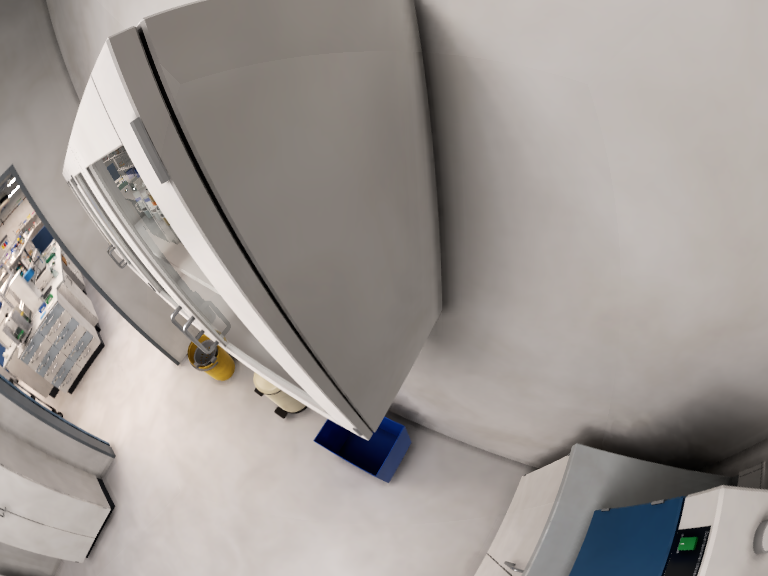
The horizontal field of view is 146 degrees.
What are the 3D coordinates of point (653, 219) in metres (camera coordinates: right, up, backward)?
(0.367, 0.093, -0.287)

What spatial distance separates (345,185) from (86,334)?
4033mm

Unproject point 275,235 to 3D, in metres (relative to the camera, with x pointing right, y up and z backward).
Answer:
(-0.079, 0.038, -0.207)

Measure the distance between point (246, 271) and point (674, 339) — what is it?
0.681 metres

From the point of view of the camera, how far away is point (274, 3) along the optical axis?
12.6 cm

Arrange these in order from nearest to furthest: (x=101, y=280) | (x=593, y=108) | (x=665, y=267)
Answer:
(x=593, y=108), (x=665, y=267), (x=101, y=280)

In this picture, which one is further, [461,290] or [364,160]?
[461,290]

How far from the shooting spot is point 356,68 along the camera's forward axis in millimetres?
218

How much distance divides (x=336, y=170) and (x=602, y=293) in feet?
1.521

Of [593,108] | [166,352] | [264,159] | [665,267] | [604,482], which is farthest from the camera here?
[166,352]

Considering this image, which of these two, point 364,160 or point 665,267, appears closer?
point 364,160

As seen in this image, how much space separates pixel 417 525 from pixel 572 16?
1.889 meters

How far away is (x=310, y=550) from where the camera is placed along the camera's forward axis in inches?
47.37

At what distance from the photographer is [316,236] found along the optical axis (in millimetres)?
247

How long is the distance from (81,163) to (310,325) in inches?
18.39

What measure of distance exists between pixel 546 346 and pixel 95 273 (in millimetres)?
2517

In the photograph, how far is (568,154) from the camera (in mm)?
307

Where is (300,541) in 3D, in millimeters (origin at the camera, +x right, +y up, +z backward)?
(-476, -1444, -1243)

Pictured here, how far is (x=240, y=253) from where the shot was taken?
18.6 centimetres

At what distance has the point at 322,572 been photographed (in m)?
1.107

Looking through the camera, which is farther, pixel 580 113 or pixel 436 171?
pixel 436 171

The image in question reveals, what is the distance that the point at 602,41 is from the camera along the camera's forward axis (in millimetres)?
182

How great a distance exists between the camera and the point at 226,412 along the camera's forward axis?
6.130 feet
